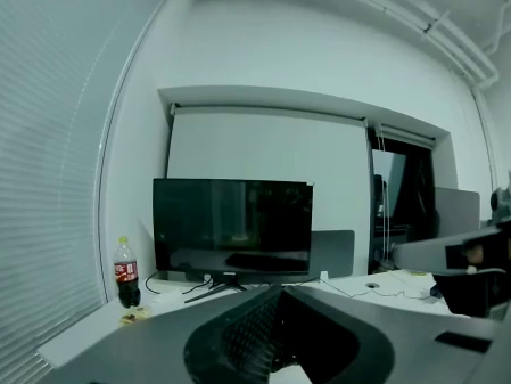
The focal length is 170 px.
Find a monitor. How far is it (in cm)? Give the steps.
Pixel: (233, 227)
Opposite edges: (230, 275), (233, 179)
Apparent span = sqrt((233 - 230)^2 + (275 - 179)^2) = 96 px
Real span: about 37.1 cm
Distance = focal length * real span / apparent span = 170 * 37.1 / 96 = 65.7 cm
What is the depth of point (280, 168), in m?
1.015
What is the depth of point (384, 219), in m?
1.205
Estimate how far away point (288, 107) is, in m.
1.061
